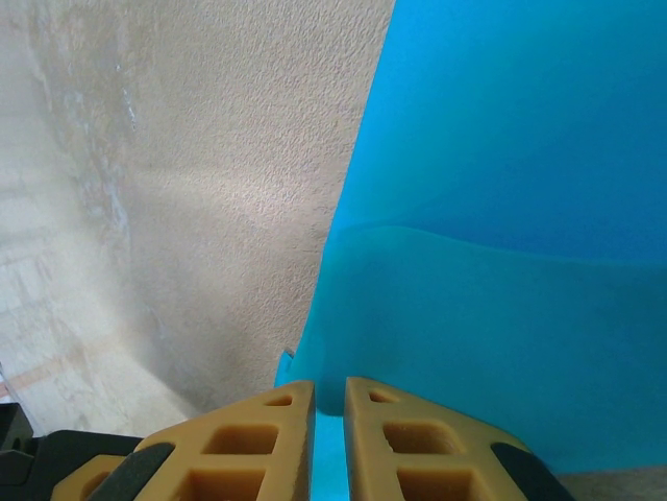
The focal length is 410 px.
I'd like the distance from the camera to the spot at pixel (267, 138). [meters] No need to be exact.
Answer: ~0.09 m.
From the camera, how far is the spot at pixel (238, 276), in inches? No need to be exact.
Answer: ~4 in.
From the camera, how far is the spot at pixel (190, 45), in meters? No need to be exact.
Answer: ~0.10 m.
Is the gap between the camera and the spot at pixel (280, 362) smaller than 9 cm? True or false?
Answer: False.
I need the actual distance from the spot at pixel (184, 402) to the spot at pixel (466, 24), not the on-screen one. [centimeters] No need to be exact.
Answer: ~16 cm.
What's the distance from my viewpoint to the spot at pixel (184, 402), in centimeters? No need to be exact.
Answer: ~16 cm.
